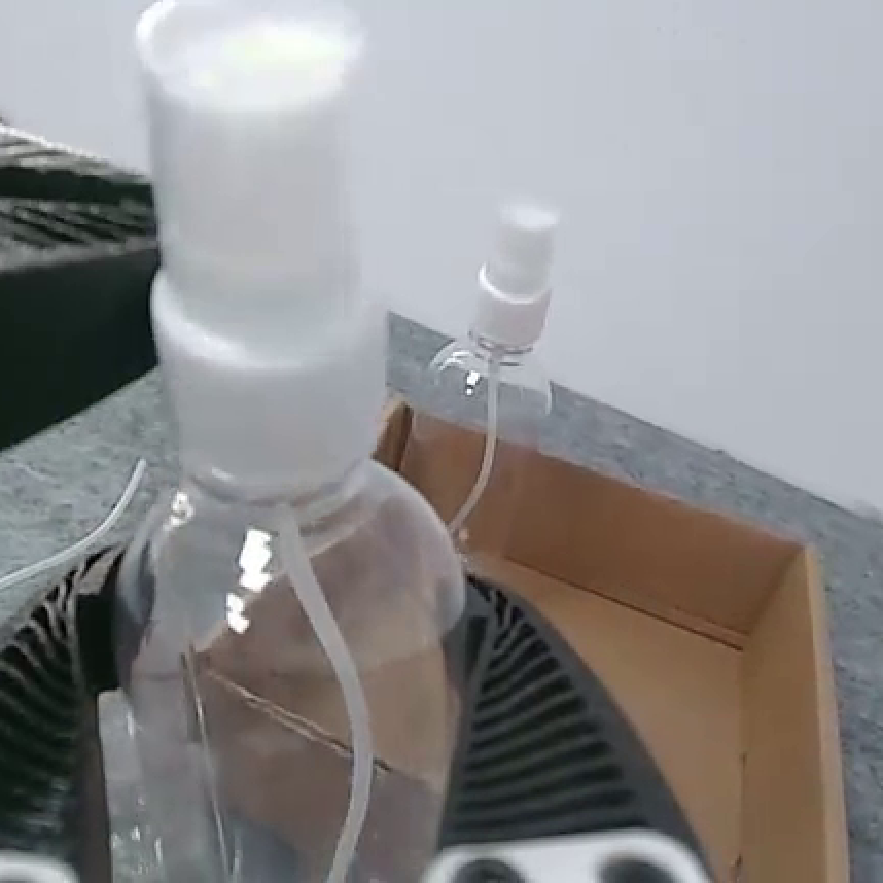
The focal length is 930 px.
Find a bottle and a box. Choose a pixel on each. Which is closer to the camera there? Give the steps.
Bottle: pixel (486, 387), depth ≈ 29.0 cm
Box: pixel (692, 610), depth ≈ 33.6 cm
Comparison: 29.0 < 33.6
Closer: bottle
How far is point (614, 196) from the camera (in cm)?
46.2
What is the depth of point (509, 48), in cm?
46.7
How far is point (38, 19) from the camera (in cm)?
64.7
